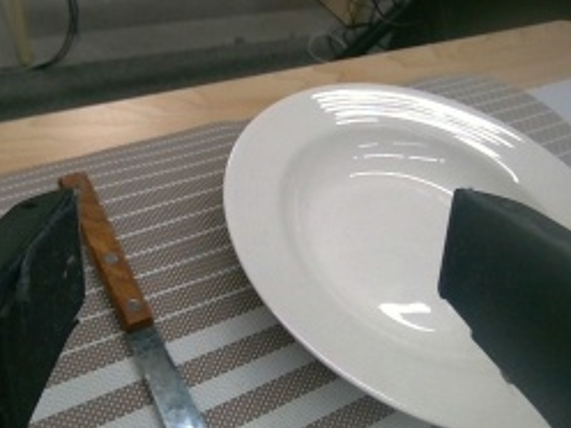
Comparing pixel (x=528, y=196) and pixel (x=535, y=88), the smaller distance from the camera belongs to pixel (x=528, y=196).
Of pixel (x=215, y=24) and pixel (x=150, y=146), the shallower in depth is pixel (x=150, y=146).
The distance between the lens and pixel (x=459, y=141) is 0.321 m.
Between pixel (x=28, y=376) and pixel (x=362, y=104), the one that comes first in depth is pixel (x=28, y=376).
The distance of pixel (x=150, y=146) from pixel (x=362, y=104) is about 0.134 m.
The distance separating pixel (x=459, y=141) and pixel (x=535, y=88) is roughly 0.187 m.
